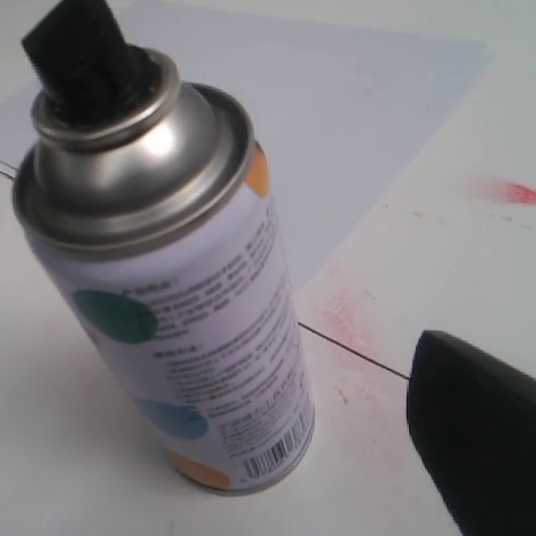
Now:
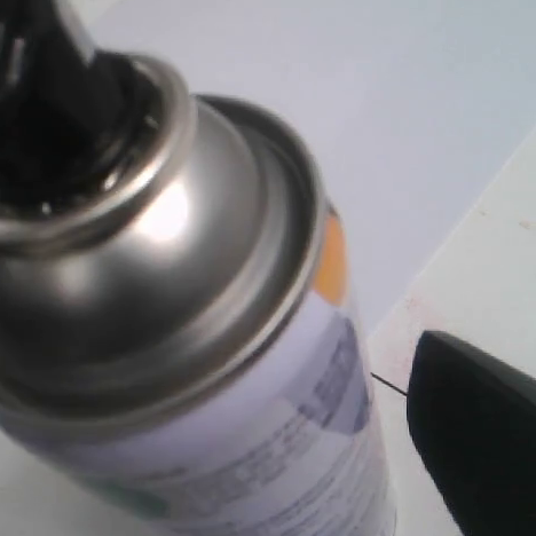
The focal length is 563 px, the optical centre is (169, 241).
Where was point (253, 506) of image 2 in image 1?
[209, 335]
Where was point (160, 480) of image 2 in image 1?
[155, 297]
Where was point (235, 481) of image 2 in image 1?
[199, 306]
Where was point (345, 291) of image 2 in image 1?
[266, 194]
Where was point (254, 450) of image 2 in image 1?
[211, 282]
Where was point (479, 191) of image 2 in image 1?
[385, 191]
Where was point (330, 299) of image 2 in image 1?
[257, 192]
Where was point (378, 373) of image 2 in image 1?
[304, 322]
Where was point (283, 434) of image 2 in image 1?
[228, 271]
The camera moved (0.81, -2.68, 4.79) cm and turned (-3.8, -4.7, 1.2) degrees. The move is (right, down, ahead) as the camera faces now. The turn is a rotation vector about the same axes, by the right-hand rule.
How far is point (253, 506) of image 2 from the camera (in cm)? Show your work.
In image 1: (209, 335)
Lens distortion: small
Without the rotation = (209, 335) rotated by (3.8, 4.7, -1.2) degrees = (257, 296)
Disparity in y = 296 - 506 = -210 px
Pixels from centre = 296 - 241 = 55 px
Depth = (focal length * move down - pixels from centre * move ahead) / disparity = (563 * (-2.68) - 55 * 4.79) / (-210) = (-1508.84 - 263.45) / (-210) = -1772.29 / (-210) = 8.4 cm
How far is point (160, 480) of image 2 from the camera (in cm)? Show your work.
In image 1: (155, 297)
Lens distortion: small
Without the rotation = (155, 297) rotated by (3.8, 4.7, -1.2) degrees = (202, 259)
Disparity in y = 259 - 480 = -221 px
Pixels from centre = 259 - 241 = 18 px
Depth = (focal length * move down - pixels from centre * move ahead) / disparity = (563 * (-2.68) - 18 * 4.79) / (-221) = (-1508.84 - 86.22) / (-221) = -1595.06 / (-221) = 7.2 cm
